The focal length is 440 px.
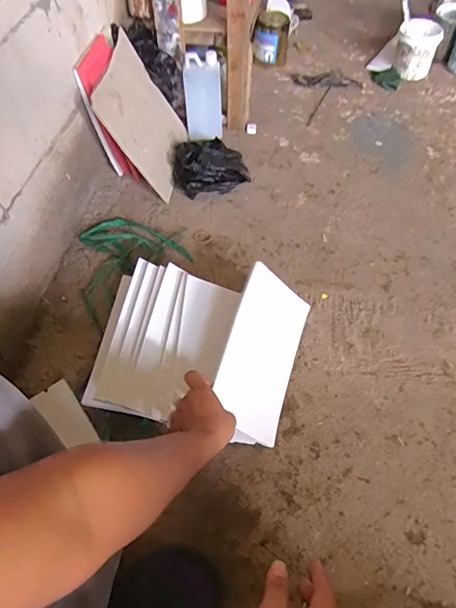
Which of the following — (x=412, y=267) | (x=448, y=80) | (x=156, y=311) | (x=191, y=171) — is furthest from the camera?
(x=448, y=80)

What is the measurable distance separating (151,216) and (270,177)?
1.034 ft

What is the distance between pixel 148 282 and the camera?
2.690 ft

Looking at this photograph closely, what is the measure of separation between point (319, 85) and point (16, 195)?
3.167 feet

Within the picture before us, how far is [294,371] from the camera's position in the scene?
82.0 cm

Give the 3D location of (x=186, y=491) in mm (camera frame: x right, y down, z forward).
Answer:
(-67, 301, 710)

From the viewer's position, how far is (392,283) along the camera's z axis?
93.4cm

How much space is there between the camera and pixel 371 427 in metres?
0.761

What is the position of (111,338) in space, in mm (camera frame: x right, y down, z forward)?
(-206, 61, 780)

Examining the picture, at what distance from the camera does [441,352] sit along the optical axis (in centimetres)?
83.8

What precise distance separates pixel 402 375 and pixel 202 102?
82.1 cm

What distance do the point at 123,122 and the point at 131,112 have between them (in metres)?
0.045

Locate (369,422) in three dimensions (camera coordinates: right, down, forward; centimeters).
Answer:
(24.5, 20.5, 76.7)

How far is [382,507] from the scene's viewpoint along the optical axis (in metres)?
0.691

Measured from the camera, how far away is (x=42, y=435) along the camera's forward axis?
17.29 inches

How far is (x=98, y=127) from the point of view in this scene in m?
1.004

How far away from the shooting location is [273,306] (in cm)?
80.7

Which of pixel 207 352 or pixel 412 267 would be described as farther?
pixel 412 267

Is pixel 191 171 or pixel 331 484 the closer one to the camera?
pixel 331 484

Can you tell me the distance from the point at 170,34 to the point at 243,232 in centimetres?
49.6

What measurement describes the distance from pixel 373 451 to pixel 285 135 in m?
0.848

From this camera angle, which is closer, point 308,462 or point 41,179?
point 308,462

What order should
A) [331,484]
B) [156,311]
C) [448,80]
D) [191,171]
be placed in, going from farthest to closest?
1. [448,80]
2. [191,171]
3. [156,311]
4. [331,484]
